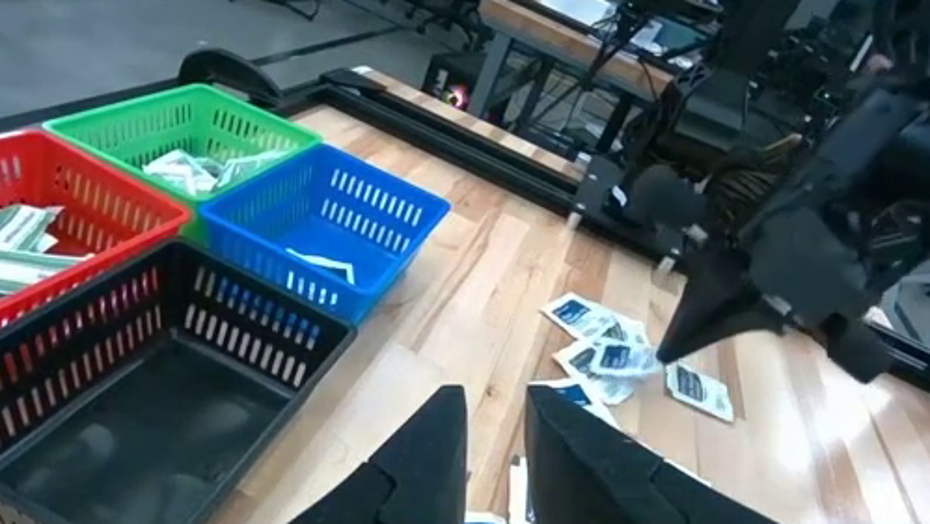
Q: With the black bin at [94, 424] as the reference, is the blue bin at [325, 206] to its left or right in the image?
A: right
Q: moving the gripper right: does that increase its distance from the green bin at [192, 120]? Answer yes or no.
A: Yes
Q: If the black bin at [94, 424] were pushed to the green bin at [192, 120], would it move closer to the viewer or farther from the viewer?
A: farther
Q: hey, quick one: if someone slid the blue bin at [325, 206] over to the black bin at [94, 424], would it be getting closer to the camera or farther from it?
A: closer
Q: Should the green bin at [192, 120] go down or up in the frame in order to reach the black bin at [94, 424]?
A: down
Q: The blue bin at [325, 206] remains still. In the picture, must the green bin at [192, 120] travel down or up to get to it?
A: down
